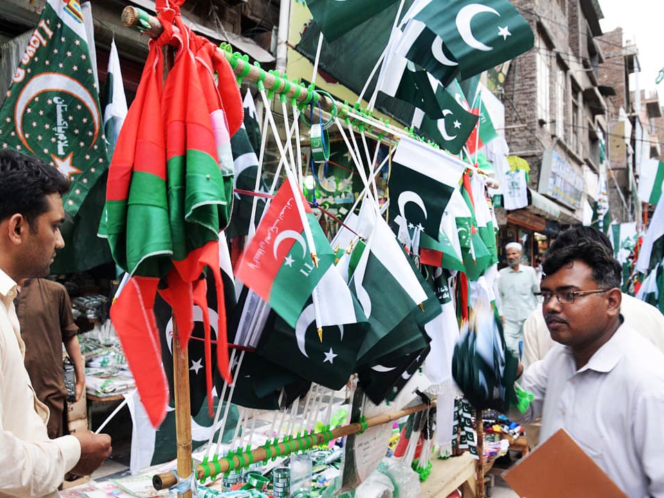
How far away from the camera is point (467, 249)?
3042 mm

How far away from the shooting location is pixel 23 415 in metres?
1.43

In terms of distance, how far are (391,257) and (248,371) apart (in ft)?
2.36

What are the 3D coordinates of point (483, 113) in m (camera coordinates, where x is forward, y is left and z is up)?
(4.43, -1.29, 1.15)

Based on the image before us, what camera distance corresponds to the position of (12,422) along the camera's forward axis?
4.58 feet

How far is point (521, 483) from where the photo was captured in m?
1.59

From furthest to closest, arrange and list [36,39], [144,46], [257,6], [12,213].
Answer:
[257,6] > [144,46] > [36,39] > [12,213]

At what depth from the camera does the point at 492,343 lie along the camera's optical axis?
2778 mm

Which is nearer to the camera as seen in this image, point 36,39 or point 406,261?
point 406,261

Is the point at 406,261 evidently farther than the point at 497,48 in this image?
No

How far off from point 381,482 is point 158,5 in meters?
2.38

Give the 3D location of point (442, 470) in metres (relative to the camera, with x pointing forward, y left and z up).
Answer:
(3.29, -0.69, -1.39)

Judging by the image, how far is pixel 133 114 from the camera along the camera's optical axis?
157 centimetres

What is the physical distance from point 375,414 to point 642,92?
125 ft

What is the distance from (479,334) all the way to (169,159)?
6.51 feet

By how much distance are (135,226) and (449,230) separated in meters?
1.85

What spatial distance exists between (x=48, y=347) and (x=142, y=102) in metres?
2.48

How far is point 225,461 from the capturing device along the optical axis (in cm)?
191

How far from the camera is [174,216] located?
1497 millimetres

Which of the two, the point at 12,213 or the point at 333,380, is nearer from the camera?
the point at 12,213

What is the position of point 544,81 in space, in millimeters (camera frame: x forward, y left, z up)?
(13475, -5484, 4320)

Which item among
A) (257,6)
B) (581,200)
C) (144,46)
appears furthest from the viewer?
(581,200)

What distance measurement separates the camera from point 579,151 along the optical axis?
17484 mm
